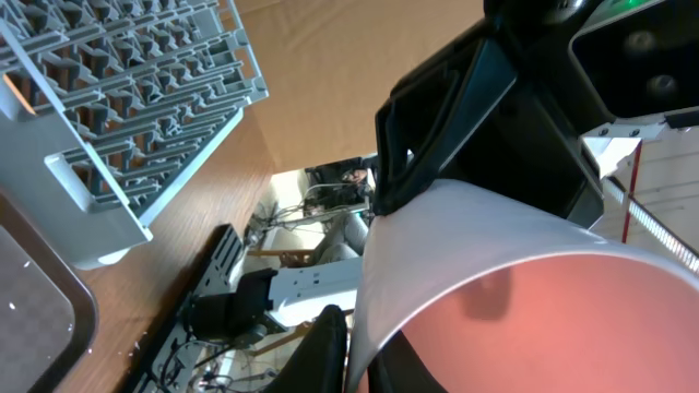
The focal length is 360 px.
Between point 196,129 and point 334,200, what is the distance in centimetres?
314.1

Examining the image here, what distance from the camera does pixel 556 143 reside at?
0.153 m

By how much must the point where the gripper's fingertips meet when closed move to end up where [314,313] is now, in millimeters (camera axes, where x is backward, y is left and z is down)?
(-354, 47, 114)

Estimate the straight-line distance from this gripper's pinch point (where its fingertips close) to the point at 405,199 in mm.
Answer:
44

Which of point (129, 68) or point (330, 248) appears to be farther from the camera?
point (330, 248)

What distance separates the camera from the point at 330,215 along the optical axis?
3.303m

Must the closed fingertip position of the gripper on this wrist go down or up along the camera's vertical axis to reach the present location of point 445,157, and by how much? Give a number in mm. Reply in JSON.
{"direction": "up", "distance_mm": 47}

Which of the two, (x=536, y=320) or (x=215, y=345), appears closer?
(x=536, y=320)

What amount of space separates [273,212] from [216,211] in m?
2.642

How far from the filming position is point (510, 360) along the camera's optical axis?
0.112m

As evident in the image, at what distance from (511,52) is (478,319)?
0.101m

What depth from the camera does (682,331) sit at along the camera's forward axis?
0.267ft

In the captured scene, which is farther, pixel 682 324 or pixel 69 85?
pixel 69 85

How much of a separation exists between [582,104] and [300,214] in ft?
11.074

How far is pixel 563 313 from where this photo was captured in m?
0.103

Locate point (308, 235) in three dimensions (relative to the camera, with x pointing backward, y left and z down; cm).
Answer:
(-334.1, 41.0, 35.7)

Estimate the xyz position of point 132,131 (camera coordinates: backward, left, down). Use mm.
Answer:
(-436, 272, -82)

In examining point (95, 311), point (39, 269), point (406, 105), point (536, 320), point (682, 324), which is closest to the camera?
point (682, 324)

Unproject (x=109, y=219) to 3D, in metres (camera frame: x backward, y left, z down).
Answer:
(-0.344, 0.237, 0.022)

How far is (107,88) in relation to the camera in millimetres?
387

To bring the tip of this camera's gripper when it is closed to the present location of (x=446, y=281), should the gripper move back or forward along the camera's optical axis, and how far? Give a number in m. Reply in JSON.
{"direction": "back", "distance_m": 0.031}

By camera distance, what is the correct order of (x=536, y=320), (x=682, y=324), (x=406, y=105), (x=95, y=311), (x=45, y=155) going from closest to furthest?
(x=682, y=324), (x=536, y=320), (x=406, y=105), (x=45, y=155), (x=95, y=311)

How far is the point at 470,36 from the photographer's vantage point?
0.442 ft

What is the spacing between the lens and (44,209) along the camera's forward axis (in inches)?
13.10

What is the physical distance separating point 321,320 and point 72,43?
479mm

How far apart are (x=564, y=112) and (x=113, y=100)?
1.730 ft

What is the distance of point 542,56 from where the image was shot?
0.142 m
